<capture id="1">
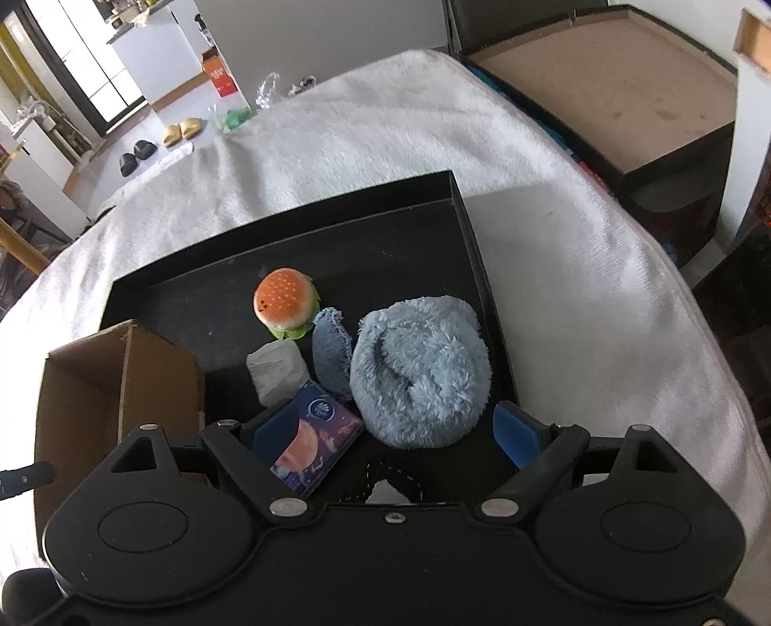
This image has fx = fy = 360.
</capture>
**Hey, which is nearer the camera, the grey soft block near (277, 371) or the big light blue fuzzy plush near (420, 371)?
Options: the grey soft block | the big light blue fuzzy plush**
the big light blue fuzzy plush

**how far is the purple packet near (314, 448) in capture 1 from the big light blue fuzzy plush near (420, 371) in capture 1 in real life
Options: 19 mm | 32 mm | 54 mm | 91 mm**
91 mm

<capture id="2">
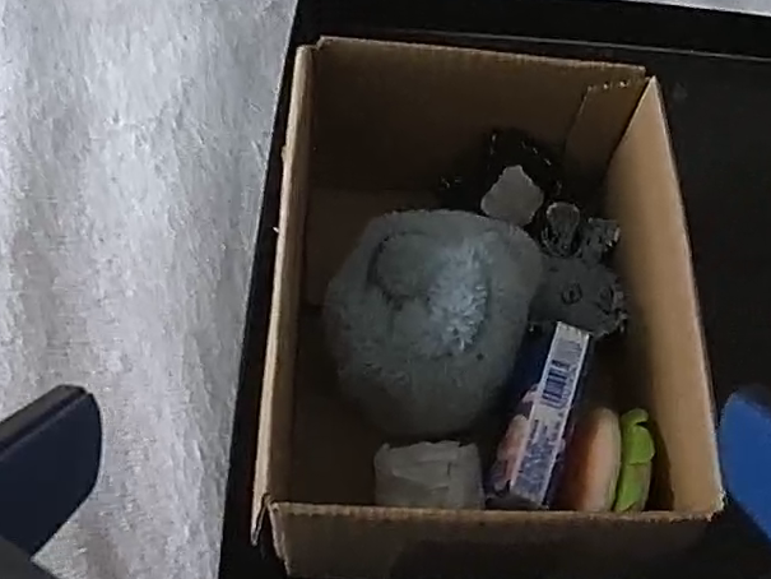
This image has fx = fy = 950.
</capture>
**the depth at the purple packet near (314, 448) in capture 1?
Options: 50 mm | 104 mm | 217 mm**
217 mm

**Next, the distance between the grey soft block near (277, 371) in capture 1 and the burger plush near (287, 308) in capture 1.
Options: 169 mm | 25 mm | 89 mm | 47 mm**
47 mm

